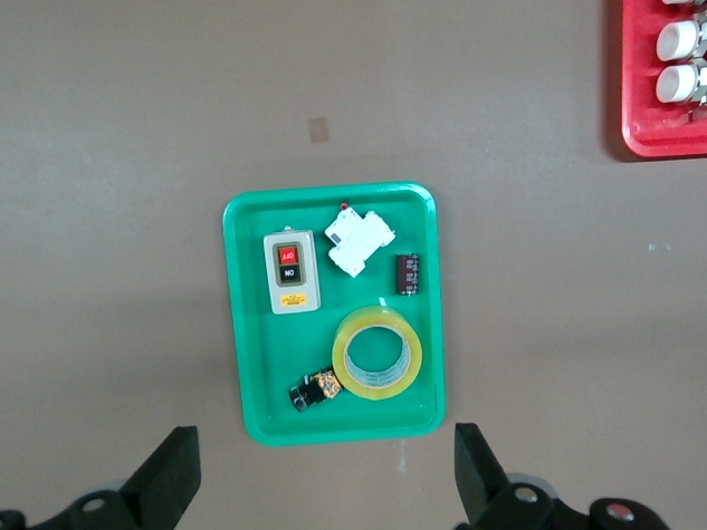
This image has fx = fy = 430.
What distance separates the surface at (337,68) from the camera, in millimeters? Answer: Close to 540 mm.
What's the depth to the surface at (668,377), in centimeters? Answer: Close to 59.2 cm.
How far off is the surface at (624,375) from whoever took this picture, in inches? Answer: Estimated at 23.2 in.
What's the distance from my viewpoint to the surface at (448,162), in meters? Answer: Somewhere near 0.555 m.
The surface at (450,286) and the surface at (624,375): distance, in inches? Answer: approx 10.9 in
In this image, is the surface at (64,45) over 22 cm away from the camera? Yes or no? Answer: Yes.
